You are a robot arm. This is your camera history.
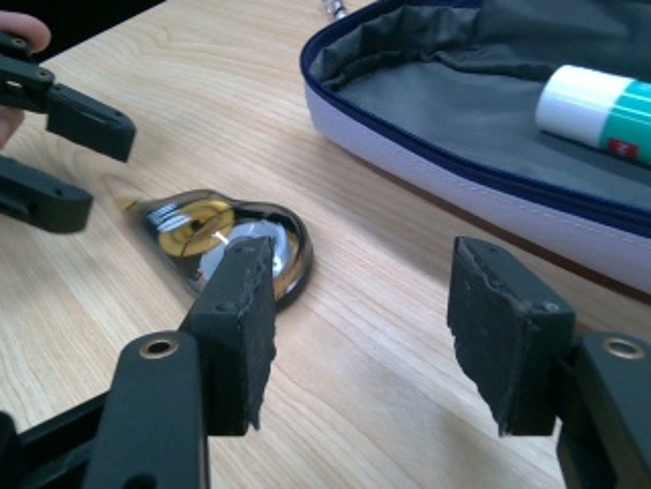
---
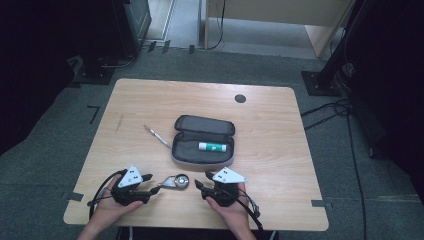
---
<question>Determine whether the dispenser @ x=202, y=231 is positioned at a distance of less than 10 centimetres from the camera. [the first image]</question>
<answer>Nope</answer>
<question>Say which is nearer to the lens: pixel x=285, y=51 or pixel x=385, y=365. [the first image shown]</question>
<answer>Pixel x=385, y=365</answer>
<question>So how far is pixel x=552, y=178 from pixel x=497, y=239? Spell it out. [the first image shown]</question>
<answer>Three centimetres</answer>
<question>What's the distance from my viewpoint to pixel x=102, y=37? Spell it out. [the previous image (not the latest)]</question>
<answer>Thirty-nine centimetres</answer>
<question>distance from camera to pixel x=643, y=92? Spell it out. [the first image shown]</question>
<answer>Fifteen centimetres</answer>
